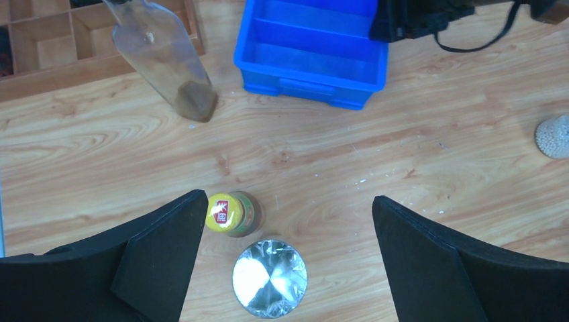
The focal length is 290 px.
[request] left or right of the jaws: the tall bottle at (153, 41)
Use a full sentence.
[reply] To line up with the tall bottle at (153, 41), the gripper must shift left.
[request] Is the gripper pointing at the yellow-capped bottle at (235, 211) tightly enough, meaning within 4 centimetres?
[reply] no
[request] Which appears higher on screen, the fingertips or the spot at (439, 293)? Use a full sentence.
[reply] In the 2D image, the fingertips appear higher than the spot at (439, 293).
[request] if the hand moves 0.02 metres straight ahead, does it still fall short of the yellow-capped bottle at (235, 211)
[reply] yes
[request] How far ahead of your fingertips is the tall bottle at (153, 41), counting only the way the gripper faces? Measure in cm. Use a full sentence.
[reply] Ignoring sideways offset, the tall bottle at (153, 41) is ahead of the fingertips along the approach axis by 16.9 centimetres.
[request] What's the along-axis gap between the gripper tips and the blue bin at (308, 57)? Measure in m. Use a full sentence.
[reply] Moving straight along its axis, the tool tip reaches the level of the blue bin at (308, 57) after 0.349 metres.
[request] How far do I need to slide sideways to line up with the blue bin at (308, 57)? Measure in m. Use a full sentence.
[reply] Lining my fingers up with the blue bin at (308, 57) takes a sideways move of 0.025 metres to the right.
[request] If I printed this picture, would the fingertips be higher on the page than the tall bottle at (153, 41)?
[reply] No.
